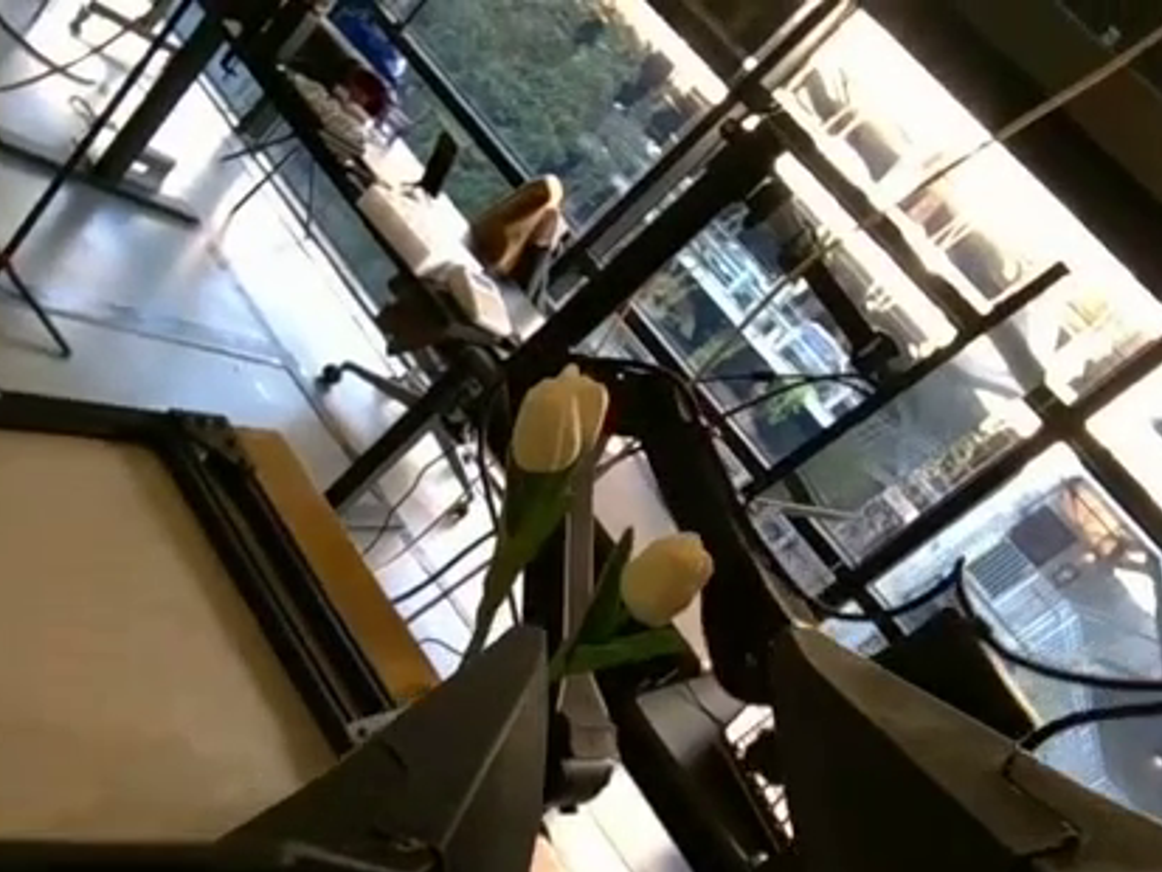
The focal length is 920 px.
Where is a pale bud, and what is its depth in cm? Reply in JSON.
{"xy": [665, 578], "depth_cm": 39.7}
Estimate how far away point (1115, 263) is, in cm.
273.7
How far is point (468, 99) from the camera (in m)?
3.493
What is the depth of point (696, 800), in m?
0.888
